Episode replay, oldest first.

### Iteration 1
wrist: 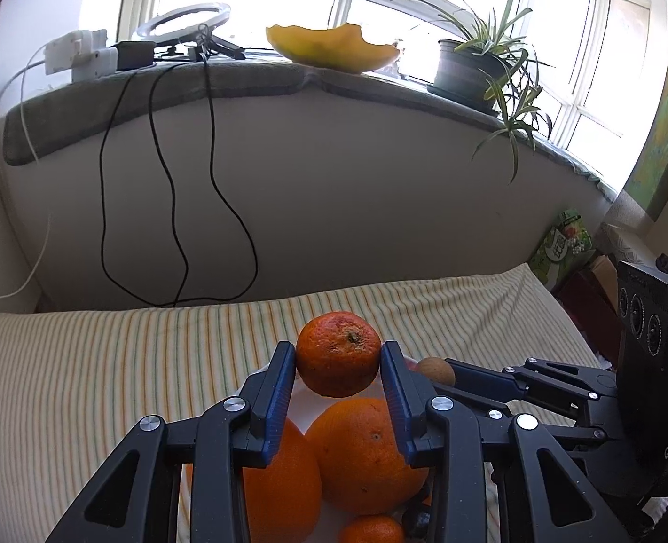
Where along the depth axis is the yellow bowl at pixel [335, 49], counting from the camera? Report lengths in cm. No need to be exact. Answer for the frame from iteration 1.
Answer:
26
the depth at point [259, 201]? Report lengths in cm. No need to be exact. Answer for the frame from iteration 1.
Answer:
36

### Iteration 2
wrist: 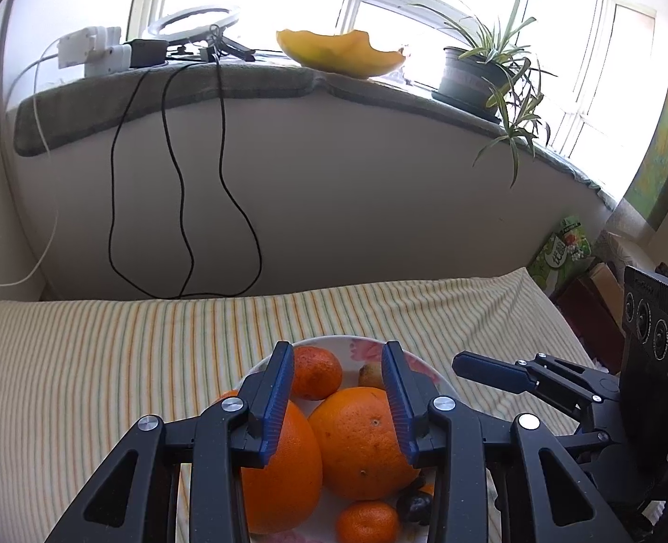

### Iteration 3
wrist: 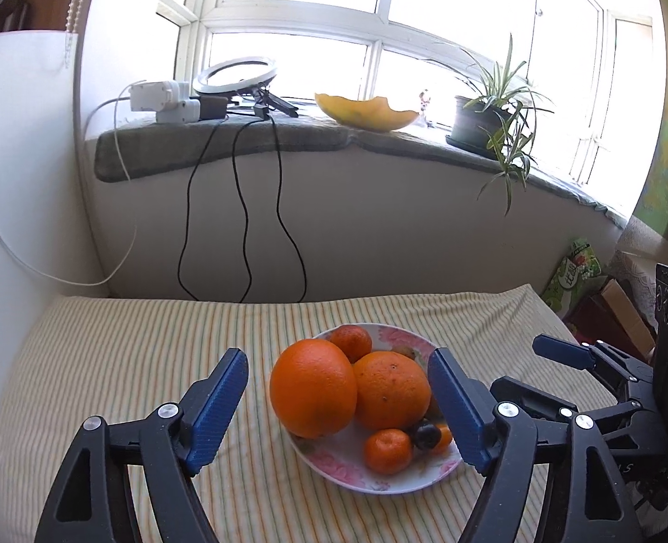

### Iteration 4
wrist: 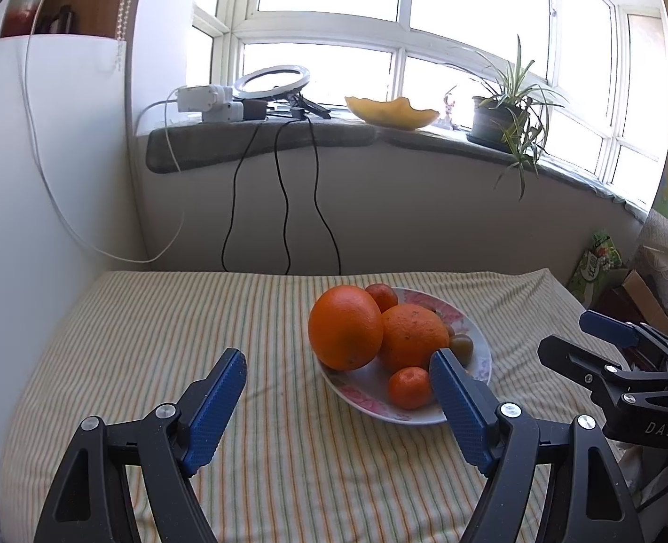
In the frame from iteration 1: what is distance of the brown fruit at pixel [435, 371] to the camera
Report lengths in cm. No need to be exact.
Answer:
15
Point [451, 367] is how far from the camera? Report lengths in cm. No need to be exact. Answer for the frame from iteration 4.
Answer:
9
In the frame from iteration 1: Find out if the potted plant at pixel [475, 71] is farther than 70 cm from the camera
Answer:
nope
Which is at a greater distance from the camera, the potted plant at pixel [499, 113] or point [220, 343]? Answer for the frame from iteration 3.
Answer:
potted plant at pixel [499, 113]
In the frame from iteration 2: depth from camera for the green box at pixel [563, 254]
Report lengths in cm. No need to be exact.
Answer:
61
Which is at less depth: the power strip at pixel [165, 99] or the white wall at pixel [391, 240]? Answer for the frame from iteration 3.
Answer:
power strip
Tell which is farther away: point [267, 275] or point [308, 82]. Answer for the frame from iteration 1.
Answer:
point [267, 275]
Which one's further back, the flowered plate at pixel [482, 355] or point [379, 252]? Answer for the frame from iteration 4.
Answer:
point [379, 252]
